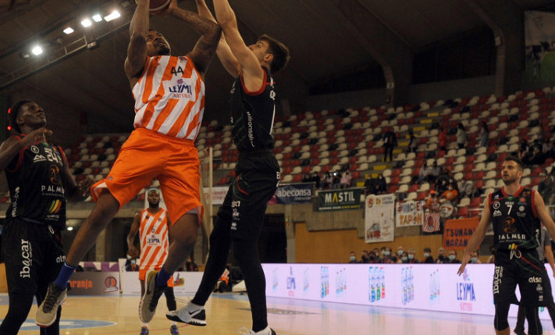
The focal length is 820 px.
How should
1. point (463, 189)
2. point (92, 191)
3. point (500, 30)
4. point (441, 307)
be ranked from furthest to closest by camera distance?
1. point (500, 30)
2. point (463, 189)
3. point (441, 307)
4. point (92, 191)

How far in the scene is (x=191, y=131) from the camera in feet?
19.2

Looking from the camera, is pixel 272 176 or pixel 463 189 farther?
pixel 463 189

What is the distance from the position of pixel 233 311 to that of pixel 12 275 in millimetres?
10395

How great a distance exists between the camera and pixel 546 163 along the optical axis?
77.5 ft

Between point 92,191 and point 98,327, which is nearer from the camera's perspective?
point 92,191

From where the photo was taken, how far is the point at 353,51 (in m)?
34.2

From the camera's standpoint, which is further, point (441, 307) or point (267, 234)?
point (267, 234)

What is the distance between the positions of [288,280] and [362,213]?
4.51 meters

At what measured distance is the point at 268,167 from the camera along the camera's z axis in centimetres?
571

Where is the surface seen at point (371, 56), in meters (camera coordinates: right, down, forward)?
(3.97, -4.70, 34.66)

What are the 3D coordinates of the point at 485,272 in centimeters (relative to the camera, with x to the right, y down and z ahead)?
(384, 194, 1518)

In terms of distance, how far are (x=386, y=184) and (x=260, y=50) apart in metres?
21.1

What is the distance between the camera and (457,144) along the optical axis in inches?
1093

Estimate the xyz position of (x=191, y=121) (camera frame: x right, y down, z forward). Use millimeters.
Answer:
(-613, -329, 5821)

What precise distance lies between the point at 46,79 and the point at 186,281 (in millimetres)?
16668

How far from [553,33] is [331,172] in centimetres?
941

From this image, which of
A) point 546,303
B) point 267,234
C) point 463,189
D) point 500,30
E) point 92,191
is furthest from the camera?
point 267,234

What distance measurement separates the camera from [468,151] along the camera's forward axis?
27.0 m

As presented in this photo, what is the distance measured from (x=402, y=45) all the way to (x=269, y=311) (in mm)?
19379

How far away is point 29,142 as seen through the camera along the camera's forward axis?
5.77 m

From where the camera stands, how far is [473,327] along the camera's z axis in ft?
41.3

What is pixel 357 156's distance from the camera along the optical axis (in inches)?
1176
